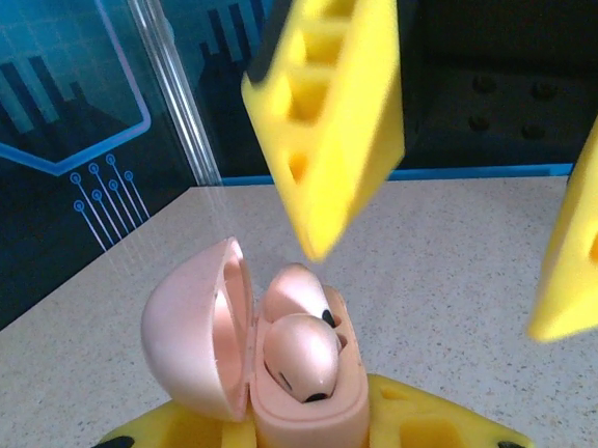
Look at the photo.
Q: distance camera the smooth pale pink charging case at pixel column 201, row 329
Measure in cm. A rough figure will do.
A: about 6 cm
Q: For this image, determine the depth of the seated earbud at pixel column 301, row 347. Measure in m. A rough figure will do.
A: about 0.06 m
